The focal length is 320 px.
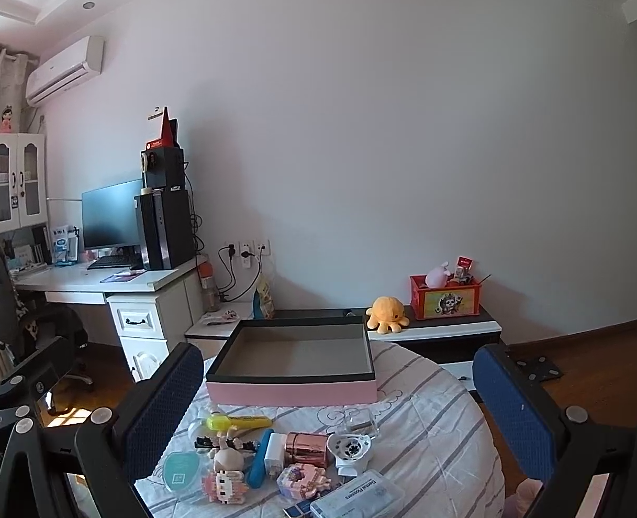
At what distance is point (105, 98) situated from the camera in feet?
5.314

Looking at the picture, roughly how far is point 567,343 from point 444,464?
201.8 cm

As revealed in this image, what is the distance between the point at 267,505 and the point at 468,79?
1903 millimetres

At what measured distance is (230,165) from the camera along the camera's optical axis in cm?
162.9

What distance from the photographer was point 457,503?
26.1 cm

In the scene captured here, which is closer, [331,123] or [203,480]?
[203,480]

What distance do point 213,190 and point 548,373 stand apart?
2141 millimetres

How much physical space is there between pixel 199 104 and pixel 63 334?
1.564 metres

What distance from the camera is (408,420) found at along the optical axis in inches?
16.71

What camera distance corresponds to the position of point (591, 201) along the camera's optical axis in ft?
4.751

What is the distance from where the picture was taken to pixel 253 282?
1.715m

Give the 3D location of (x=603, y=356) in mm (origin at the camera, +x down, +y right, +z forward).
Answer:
(643, 1826, 1402)

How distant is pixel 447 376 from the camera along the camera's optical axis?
52.2 cm

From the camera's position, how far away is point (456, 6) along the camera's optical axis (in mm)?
1322

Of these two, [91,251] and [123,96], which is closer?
[123,96]

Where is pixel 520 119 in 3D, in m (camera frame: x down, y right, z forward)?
(-0.782, 1.117, 1.424)

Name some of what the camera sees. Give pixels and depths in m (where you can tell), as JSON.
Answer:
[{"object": "yellow tube", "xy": [240, 421], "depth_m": 0.416}, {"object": "round striped table", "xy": [426, 426], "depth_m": 0.403}, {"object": "teal oval case", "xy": [181, 471], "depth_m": 0.305}, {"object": "clear floss box", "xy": [358, 502]}, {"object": "low cabinet", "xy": [442, 332], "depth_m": 1.342}, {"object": "rose-gold cylinder", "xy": [308, 444], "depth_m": 0.357}]

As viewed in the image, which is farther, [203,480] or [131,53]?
[131,53]
